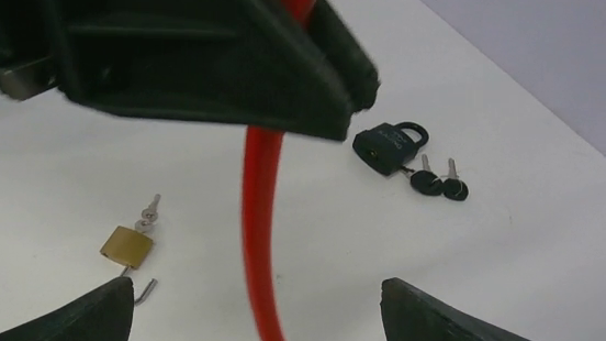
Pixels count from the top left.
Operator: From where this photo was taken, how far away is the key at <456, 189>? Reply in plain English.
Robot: The distance from the camera to the key at <456, 189> is 45.4 centimeters.
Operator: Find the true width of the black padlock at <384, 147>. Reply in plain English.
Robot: The black padlock at <384, 147> measures 5.2 centimeters across.
